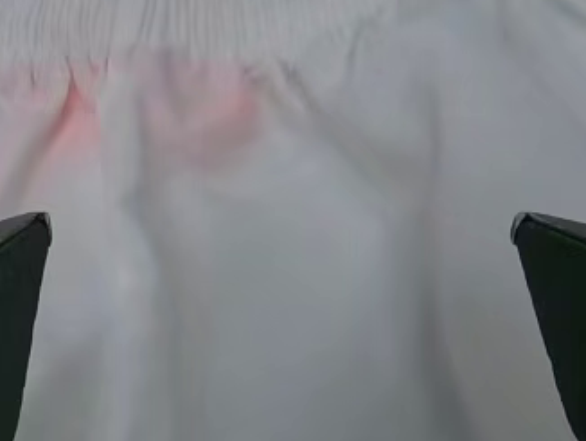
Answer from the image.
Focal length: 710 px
The spot at pixel (257, 306) or the spot at pixel (110, 20): which one is nearer the camera? Use a full sentence. -> Between the spot at pixel (110, 20) and the spot at pixel (257, 306), the nearer to the camera turns out to be the spot at pixel (257, 306).
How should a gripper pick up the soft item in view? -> Pinch a raised fold gently and lift slowly so the cloth doesn't slip or snag.
Depth of the gathered waistband near (182, 2) from the viewer? Use a full sentence. -> Judging by eye, the gathered waistband near (182, 2) is 21.7 cm from the camera.
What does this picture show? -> A close view of white fabric with a gathered band along the top and a pinkish-red patch at the upper left, with two dark gripper fingers at the sides.
what is distance of the spot at pixel (62, 143) to the camera
Use a full sentence. -> The z-distance from the camera to the spot at pixel (62, 143) is 19.5 cm.
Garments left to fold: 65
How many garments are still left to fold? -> There are 65 garments left to fold.
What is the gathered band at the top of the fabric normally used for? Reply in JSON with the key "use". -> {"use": "holding a garment snugly in place when worn"}
